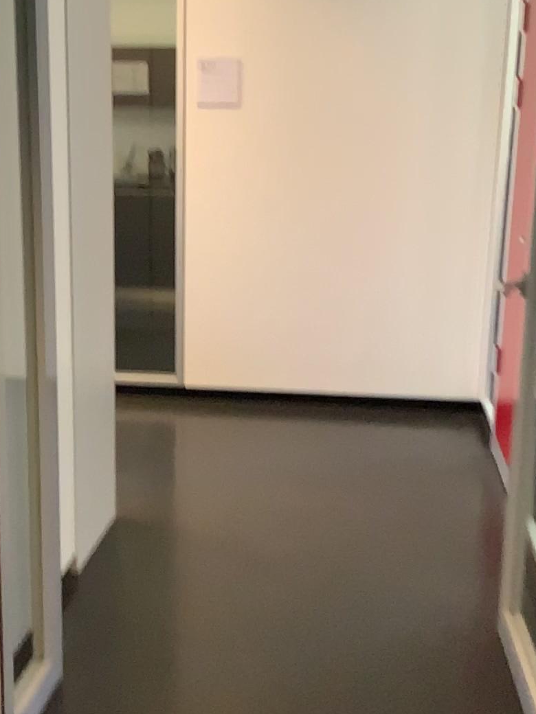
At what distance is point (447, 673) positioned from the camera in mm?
3000

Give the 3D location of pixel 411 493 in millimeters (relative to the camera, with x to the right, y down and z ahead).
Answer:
(562, 536, 4328)

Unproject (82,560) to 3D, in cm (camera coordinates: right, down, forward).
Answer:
(-61, 67, 358)

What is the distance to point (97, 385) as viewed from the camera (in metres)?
3.67

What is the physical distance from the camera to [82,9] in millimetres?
3294

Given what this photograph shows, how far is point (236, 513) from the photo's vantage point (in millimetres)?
4051

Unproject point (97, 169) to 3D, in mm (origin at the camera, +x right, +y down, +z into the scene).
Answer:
(-557, -614, 3539)

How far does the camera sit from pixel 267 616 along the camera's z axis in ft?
10.7

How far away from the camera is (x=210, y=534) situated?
3.86 m

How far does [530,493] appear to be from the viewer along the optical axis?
3.60m

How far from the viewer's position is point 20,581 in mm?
2538

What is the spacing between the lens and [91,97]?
3.43 m
